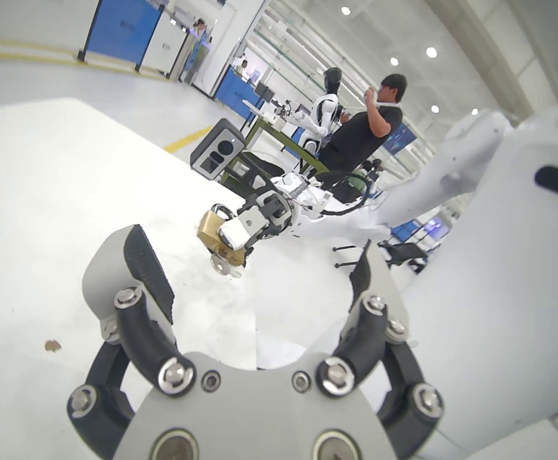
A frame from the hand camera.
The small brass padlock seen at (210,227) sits 16.6 cm from the camera.
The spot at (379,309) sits 8.5 cm from the camera.
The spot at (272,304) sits 145.4 cm from the camera.
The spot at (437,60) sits 356.2 cm from the camera.
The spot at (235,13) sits 424.2 cm from the camera.
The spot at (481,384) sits 21.3 cm from the camera.
